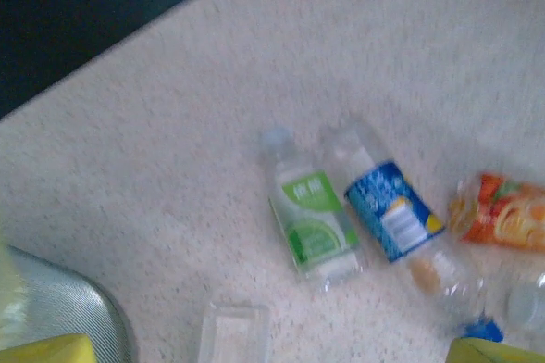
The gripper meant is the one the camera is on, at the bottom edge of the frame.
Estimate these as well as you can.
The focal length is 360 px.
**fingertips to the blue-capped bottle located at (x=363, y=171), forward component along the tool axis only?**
23.6 cm

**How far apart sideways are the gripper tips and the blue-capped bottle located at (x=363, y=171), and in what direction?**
8.2 cm to the right

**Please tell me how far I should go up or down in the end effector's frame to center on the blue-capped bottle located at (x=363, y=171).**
3.2 cm down

